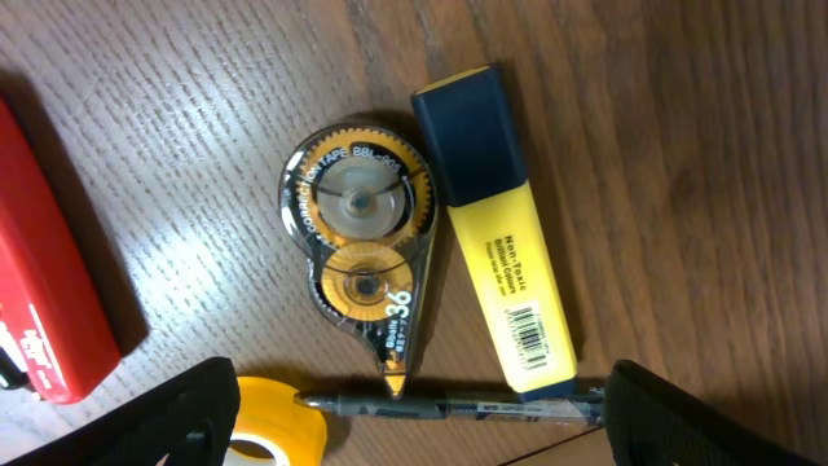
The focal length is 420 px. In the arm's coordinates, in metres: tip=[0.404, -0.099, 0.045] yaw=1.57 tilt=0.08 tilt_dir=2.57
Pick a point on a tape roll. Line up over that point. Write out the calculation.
Tape roll: at (280, 426)
Where the gripper would land: (409, 290)
Error right in the image ≈ -0.047 m
Error up in the image ≈ -0.055 m
Image right, in the arm's axes = (cos(yaw), sin(yaw)) = (cos(1.57), sin(1.57)) = (0.001, 1.000)
Image up, in the arm's axes = (-sin(yaw), cos(yaw)) = (-1.000, 0.001)
Move = error right × image right + error up × image up = -0.047 × (0.001, 1.000) + (-0.055) × (-1.000, 0.001) = (0.055, -0.047) m
Target = tip + move = (0.404, -0.099) + (0.055, -0.047) = (0.459, -0.146) m
Distance to move = √(0.055² + (-0.047)²) = 0.072 m
Already lined up (within 0.02 m)? 0.072 ≥ 0.02, so no
